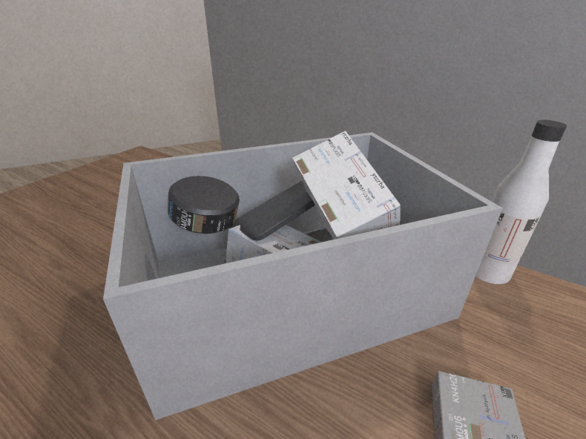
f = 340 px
**Question:** depth of the phone near (275,213)
A) 42.2 cm B) 26.4 cm
**Answer:** A

**Question:** quick q: the box near (346,188) under 50 cm from the cam?
A) No B) Yes
**Answer:** B

**Question:** Depth estimate for point (107,192), please.
A) 35.3 cm B) 318.7 cm C) 153.1 cm D) 73.5 cm
**Answer:** D

**Question:** distance from camera to the bottle near (521,204)?
A) 72.3 cm B) 25.3 cm C) 122.2 cm D) 42.8 cm
**Answer:** D

